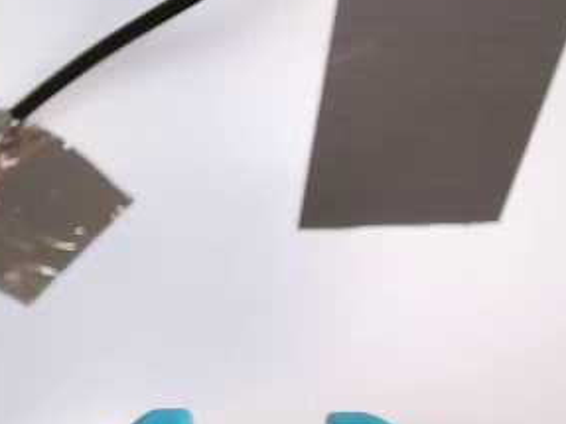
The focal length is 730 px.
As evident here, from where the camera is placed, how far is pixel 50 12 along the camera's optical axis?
0.122 meters

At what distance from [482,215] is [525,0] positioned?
0.045m

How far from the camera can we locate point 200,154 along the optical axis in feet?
0.461

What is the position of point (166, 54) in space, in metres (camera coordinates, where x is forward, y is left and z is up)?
(0.129, 0.020, 0.027)

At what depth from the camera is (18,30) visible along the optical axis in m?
0.122

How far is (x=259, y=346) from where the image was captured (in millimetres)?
170

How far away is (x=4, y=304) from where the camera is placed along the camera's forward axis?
0.146 metres

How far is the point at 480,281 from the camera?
17.7 cm

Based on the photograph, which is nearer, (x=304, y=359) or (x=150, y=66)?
(x=150, y=66)

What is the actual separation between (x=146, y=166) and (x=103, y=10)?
29 mm

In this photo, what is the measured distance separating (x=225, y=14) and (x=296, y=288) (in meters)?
0.062

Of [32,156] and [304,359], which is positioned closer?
[32,156]

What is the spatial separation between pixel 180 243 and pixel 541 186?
0.257 ft

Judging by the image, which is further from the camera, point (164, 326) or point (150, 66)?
point (164, 326)

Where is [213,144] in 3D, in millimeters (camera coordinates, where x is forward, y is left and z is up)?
(140, 13, 12)

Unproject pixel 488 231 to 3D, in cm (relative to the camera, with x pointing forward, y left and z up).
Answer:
(17.0, -4.5, -0.5)

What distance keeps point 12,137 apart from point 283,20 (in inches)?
2.01

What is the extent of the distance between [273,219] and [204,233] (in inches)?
0.57

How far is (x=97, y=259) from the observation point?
0.479 ft

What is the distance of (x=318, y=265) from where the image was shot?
16.2 cm

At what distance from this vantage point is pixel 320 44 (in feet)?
0.447
